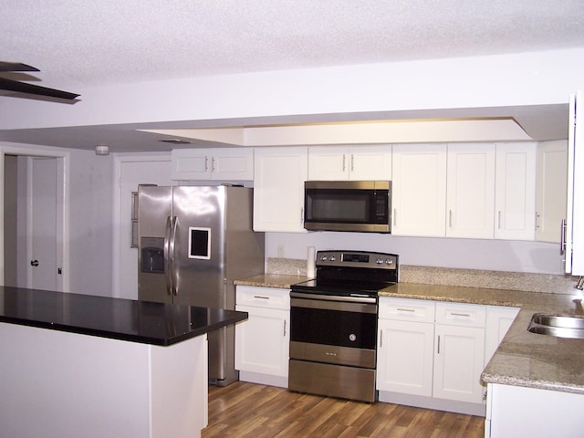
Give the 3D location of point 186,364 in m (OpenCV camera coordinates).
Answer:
(-0.57, 0.79, 3.29)

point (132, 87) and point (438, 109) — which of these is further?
point (132, 87)

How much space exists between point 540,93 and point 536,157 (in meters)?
1.66

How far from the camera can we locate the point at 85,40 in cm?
258

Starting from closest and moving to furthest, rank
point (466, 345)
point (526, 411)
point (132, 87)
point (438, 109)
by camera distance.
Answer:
point (526, 411), point (438, 109), point (132, 87), point (466, 345)

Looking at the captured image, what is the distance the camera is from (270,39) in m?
2.55

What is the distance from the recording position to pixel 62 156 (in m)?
5.58

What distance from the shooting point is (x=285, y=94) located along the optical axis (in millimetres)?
3219

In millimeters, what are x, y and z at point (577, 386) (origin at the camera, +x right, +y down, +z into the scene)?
(1058, 621, 2240)

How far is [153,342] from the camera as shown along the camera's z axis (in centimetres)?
289

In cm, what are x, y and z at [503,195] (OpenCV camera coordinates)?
(153, -17, 437)

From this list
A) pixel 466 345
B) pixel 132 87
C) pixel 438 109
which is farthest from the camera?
pixel 466 345

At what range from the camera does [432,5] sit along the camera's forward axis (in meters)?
2.05

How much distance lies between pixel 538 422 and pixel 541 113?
147 centimetres

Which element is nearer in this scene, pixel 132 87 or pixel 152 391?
pixel 152 391

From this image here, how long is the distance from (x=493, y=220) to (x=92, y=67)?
2.91m

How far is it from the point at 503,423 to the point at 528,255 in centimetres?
241

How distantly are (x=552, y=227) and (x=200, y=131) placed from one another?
2.56 meters

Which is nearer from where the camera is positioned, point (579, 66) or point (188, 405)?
point (579, 66)

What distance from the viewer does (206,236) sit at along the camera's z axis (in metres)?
4.97

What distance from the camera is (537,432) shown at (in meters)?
2.41

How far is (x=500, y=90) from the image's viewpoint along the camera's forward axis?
279 centimetres

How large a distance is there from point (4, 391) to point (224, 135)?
2.40 metres
